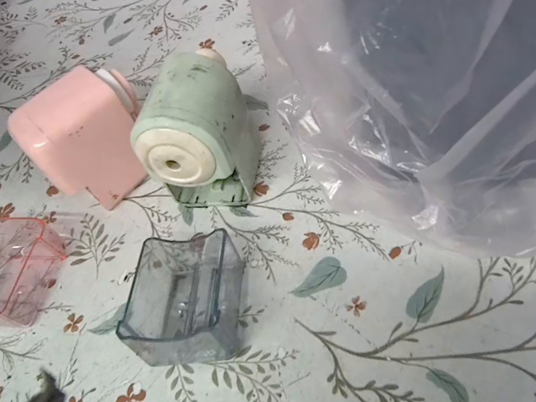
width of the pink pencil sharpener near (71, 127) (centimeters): 8
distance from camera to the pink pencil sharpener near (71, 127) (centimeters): 31
